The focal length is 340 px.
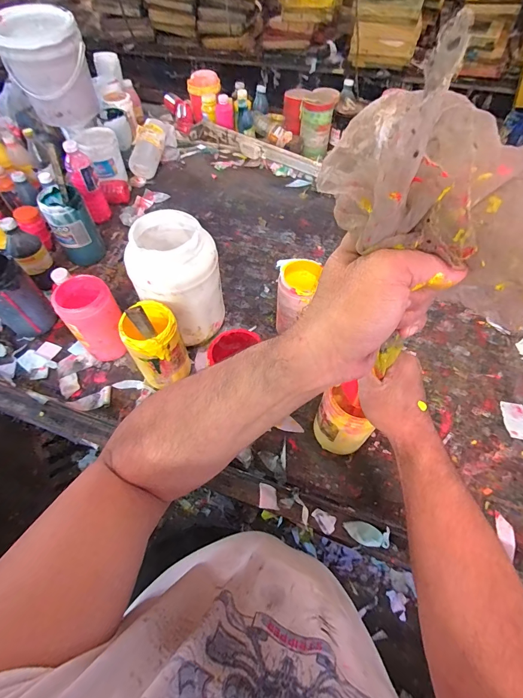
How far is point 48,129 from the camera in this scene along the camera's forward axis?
1.044 meters

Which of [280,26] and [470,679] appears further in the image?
[280,26]

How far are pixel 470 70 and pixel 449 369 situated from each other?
122.9 centimetres

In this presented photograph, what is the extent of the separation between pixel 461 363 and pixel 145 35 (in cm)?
187.9

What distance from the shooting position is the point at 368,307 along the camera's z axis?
0.670 ft

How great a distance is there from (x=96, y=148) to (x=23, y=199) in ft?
0.778

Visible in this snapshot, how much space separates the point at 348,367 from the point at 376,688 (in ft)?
0.986

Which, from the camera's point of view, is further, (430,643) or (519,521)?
(519,521)

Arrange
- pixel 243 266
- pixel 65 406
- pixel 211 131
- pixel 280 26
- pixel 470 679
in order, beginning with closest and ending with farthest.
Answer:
pixel 470 679, pixel 65 406, pixel 243 266, pixel 211 131, pixel 280 26

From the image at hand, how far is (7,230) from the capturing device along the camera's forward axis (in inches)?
26.55

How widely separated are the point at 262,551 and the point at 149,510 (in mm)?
201

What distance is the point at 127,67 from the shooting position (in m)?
1.592

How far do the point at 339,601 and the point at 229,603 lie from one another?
16.8 cm

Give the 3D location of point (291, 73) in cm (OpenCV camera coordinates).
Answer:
(13.2, -120.6, 148.1)

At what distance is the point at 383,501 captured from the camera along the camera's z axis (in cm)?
56.5

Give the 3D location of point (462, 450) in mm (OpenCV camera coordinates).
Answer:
(359, 181, 604)

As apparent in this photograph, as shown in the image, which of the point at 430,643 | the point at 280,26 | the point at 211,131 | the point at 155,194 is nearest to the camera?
the point at 430,643

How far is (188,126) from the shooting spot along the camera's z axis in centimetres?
116.2

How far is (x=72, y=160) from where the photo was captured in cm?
79.8

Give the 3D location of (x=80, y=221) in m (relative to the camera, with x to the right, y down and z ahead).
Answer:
(-0.408, -0.288, 0.761)

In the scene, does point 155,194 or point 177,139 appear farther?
point 177,139

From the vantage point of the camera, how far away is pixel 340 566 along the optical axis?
1256 millimetres

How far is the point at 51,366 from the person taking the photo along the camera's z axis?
0.687 metres
